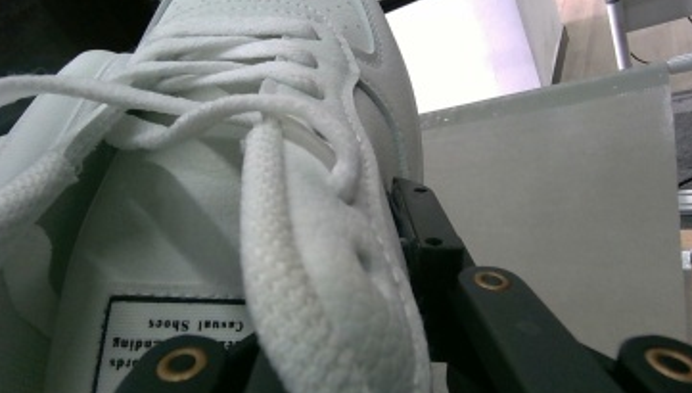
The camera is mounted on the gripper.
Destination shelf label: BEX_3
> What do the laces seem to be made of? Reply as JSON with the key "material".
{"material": "woven fabric"}
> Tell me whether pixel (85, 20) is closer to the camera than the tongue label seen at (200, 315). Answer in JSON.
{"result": false}
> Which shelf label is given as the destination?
The destination shelf label is BEX_3.
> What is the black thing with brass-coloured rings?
It looks like the robot's gripper.
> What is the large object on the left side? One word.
Shoe
